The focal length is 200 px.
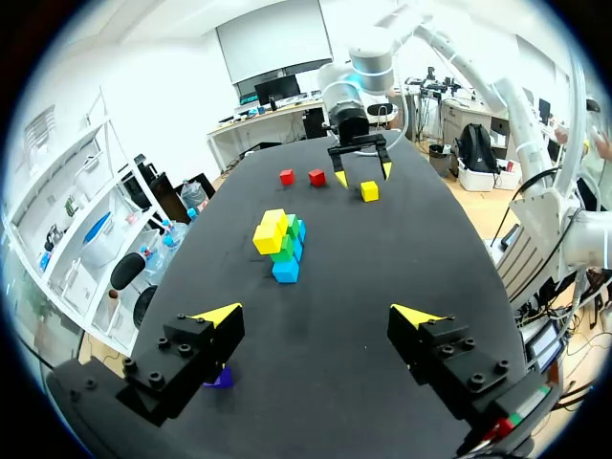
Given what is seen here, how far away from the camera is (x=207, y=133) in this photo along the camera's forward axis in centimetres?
238.1

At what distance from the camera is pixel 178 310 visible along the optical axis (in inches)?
11.92

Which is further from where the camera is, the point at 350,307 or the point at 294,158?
the point at 294,158

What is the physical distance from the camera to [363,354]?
8.21 inches

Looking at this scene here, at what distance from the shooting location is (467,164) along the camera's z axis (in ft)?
4.55

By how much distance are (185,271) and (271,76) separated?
349.7cm

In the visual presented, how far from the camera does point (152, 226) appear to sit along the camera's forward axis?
1522 mm

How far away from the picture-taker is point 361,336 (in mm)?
226

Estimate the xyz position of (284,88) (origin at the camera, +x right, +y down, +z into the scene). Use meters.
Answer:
(-0.445, -2.124, 2.362)

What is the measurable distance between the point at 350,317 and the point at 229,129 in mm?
2927

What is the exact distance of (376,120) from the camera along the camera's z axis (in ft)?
6.26

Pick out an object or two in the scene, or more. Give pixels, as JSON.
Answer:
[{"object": "purple cube", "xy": [222, 378]}]

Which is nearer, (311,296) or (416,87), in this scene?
(311,296)

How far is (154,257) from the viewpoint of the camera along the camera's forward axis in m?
1.08

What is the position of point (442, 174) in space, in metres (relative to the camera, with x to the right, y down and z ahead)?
(1.270, -0.592, 1.659)

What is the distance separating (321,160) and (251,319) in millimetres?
516

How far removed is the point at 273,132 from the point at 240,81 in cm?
118.1

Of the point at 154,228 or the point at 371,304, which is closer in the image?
the point at 371,304
